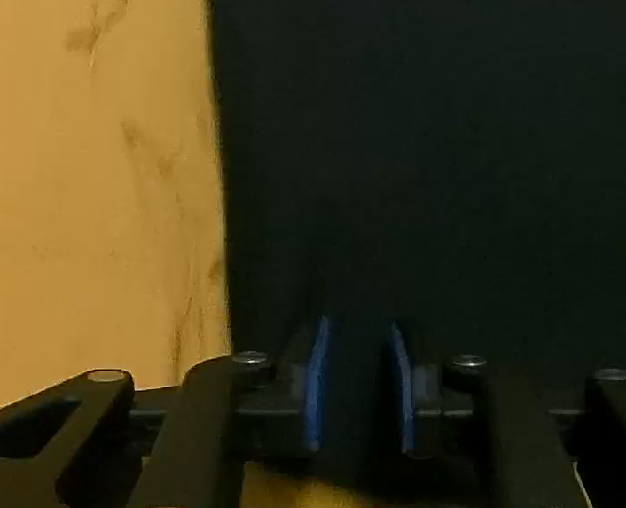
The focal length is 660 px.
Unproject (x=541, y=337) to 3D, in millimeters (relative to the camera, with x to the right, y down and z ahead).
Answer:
(67, 26, 189)

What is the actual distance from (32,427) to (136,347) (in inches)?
3.28

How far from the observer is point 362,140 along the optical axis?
0.678 feet

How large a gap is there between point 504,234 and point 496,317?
0.093ft

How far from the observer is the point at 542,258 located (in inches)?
7.89

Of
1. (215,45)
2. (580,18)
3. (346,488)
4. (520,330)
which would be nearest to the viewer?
(346,488)

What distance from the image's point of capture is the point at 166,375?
17.2 cm

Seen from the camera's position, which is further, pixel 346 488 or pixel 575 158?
pixel 575 158

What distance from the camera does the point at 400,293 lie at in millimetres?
182

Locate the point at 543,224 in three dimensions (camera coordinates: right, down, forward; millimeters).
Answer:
(75, -9, 207)

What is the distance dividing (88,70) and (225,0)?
0.058 metres

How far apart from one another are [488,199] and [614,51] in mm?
115

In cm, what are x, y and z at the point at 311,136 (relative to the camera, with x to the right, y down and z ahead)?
(-0.1, -3.7, 20.7)

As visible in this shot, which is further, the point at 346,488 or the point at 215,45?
the point at 215,45

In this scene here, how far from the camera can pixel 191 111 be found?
8.32 inches

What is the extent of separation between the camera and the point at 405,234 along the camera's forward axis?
191mm

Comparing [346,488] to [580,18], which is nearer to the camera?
[346,488]

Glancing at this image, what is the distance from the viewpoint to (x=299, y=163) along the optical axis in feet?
0.664

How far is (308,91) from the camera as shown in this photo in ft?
0.704

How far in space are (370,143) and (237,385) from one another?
119 millimetres

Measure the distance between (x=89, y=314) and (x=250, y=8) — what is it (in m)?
0.122

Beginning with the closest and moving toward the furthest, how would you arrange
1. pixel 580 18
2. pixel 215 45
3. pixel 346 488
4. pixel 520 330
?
pixel 346 488
pixel 520 330
pixel 215 45
pixel 580 18

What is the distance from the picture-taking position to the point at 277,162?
0.202 m
